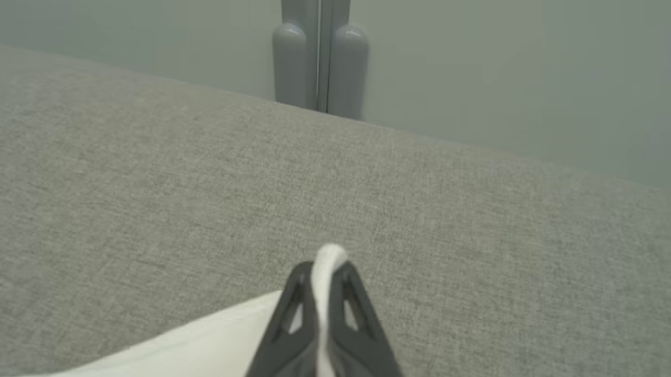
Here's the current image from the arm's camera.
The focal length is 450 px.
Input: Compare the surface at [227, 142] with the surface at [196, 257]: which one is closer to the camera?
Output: the surface at [196, 257]
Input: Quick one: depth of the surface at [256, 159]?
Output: approximately 197 mm
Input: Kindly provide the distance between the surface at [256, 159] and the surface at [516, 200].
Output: approximately 111 mm
